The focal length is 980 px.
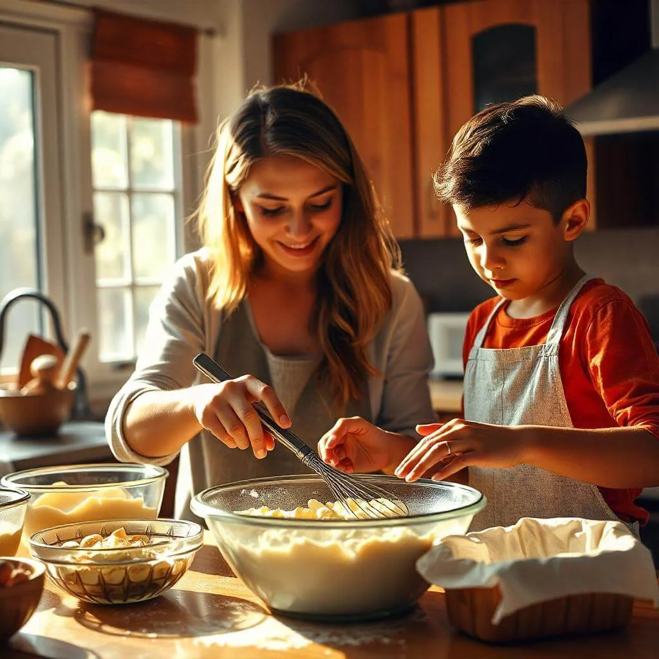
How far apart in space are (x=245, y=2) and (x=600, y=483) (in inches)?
106

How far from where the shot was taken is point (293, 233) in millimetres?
1566

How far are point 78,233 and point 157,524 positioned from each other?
2069mm

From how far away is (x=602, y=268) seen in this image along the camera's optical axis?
3.35 m

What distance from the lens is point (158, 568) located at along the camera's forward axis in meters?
1.05

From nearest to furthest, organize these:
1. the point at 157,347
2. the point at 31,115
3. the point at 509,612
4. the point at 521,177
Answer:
the point at 509,612 → the point at 521,177 → the point at 157,347 → the point at 31,115

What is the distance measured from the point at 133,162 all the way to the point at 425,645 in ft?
8.52

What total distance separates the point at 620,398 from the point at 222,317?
756 millimetres

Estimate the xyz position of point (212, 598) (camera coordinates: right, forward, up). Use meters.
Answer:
(-0.13, 1.09, -0.30)

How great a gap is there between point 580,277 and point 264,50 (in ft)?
7.88

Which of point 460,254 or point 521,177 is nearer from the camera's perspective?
point 521,177

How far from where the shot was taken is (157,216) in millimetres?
3367

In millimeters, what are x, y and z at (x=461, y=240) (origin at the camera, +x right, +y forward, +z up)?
(482, 3580, 325)

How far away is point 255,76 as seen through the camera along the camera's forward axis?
349 cm

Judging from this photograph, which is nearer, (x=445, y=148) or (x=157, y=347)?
(x=157, y=347)

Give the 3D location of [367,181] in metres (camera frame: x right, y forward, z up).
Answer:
(0.07, 1.69, 0.25)

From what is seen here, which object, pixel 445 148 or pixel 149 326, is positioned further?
pixel 445 148

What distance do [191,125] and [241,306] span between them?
5.99 ft

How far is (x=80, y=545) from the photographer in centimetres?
112

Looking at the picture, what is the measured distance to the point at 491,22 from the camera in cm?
315

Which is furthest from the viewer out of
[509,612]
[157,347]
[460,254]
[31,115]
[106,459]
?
[460,254]

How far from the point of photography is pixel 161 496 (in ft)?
4.45

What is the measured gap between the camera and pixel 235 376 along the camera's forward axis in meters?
1.70
